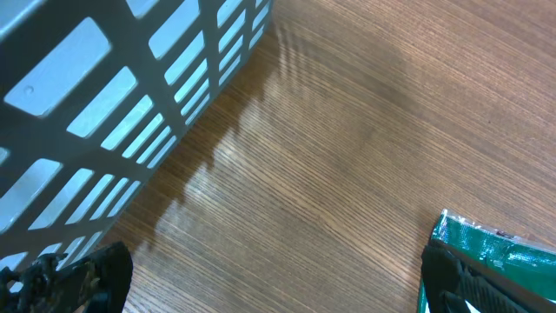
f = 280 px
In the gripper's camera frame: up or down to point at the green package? From the wrist cam's viewpoint, getting the tool on the green package means going down.
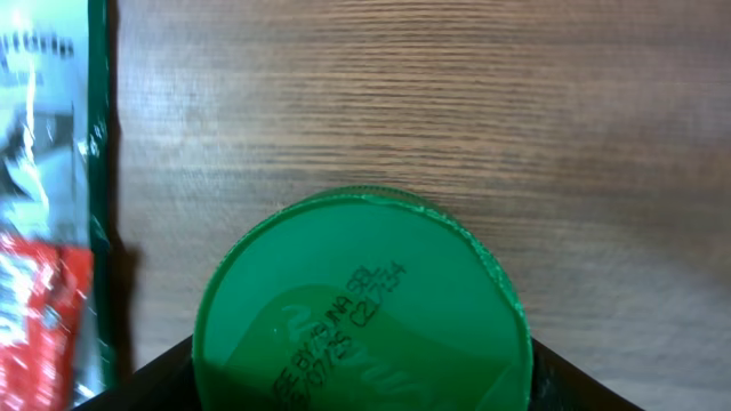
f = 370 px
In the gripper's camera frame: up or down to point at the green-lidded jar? From the wrist cam's viewpoint, getting the tool on the green-lidded jar means going up.
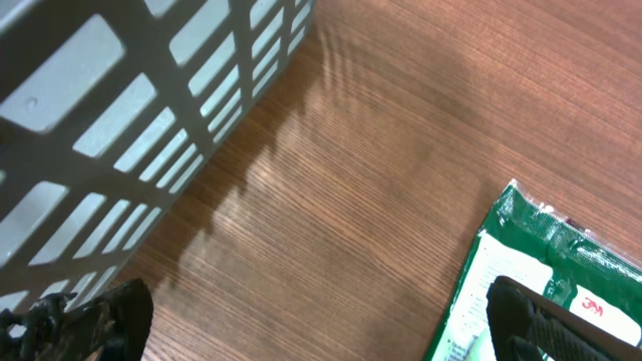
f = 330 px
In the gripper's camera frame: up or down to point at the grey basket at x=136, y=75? From the wrist cam's viewpoint, getting the tool on the grey basket means going up.
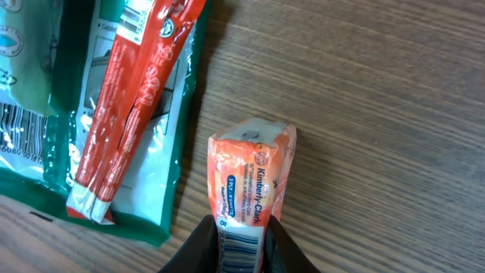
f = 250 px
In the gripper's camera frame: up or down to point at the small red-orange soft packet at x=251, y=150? From the wrist cam's viewpoint, getting the tool on the small red-orange soft packet at x=251, y=150 means going up.
